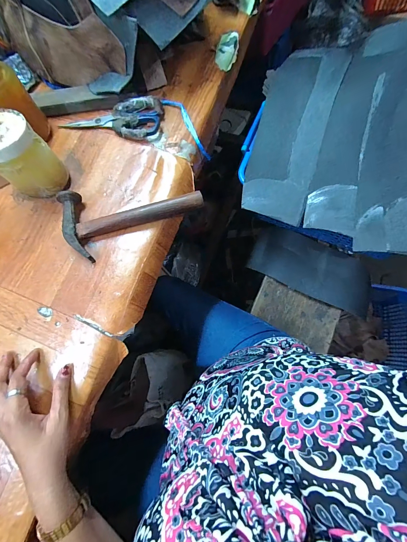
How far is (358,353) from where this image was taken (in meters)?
0.881

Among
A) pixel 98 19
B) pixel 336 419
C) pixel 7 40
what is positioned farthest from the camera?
pixel 7 40

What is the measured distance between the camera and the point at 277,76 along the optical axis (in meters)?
0.592

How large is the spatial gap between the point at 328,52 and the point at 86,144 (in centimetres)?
53.4

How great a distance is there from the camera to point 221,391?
31.5 cm

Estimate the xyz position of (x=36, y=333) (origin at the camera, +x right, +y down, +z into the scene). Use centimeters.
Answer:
(-23.9, 9.0, 39.2)

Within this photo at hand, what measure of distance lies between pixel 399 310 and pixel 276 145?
2.510ft

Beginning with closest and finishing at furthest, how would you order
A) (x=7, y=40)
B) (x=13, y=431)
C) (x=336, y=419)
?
1. (x=336, y=419)
2. (x=13, y=431)
3. (x=7, y=40)

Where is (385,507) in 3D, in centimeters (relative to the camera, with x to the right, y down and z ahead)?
(9.5, 12.3, 14.2)

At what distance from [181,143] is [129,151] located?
0.091 metres

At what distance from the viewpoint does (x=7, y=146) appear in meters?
0.350

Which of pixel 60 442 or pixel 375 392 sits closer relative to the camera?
pixel 375 392

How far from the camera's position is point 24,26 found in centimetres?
44.4

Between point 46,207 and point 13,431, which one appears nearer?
point 13,431

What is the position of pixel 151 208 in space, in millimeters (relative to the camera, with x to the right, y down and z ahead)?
(-80, -95, 415)

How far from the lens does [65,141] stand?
484 millimetres

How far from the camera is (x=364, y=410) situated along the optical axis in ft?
0.622

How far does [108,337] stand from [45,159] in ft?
0.898

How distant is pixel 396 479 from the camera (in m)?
0.146

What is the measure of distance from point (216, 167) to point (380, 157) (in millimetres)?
937

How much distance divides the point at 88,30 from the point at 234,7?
325 mm

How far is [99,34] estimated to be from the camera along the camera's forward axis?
0.422 metres

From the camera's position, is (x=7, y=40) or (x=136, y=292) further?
(x=7, y=40)
